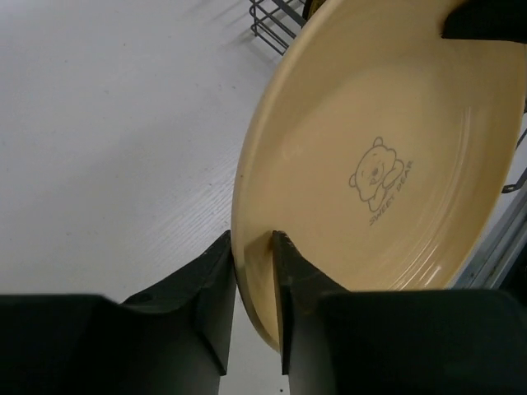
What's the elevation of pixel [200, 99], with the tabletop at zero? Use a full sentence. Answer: Relative to the tabletop, the height of pixel [200, 99] is 0.0 centimeters.
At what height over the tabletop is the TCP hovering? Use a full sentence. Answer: The fingertips are 22.8 centimeters off the tabletop.
